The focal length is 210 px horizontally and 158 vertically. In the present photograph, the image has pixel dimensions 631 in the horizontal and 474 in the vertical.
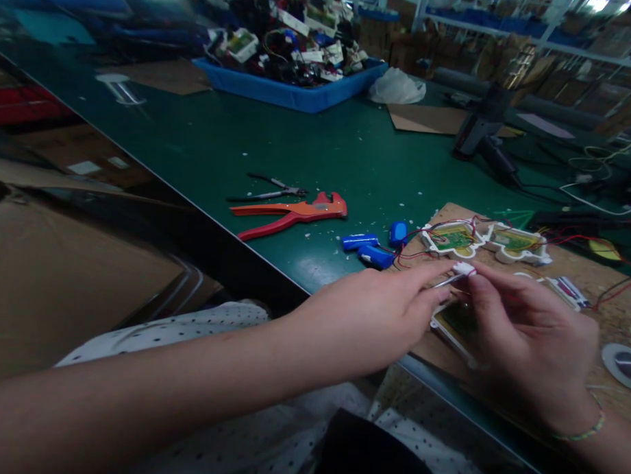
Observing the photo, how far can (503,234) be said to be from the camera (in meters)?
0.27

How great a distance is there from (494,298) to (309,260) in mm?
234

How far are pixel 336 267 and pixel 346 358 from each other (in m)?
0.20

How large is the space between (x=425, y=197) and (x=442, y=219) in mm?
93

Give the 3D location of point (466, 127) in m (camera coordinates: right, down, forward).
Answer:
(0.334, -0.330, 0.417)

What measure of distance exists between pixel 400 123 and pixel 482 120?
267mm

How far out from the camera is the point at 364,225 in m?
0.35

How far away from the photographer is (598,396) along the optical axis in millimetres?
136

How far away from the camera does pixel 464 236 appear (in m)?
0.28

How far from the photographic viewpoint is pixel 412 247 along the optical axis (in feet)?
0.94

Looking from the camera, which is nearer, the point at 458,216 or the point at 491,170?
the point at 458,216

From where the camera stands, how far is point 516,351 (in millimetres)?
113

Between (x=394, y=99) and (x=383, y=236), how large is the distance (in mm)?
733

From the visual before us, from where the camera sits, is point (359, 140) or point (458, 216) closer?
point (458, 216)

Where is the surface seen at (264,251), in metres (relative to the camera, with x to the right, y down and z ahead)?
(-0.069, 0.029, 0.338)

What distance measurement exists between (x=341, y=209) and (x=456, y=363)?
0.31m

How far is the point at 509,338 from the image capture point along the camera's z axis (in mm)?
119

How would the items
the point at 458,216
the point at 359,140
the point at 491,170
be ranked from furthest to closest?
the point at 359,140
the point at 491,170
the point at 458,216

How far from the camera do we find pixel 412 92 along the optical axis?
689 mm

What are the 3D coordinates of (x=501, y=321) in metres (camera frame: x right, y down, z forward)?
(0.139, 0.087, 0.128)

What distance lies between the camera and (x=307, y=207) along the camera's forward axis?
36.1 cm

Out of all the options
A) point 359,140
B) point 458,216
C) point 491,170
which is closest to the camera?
point 458,216
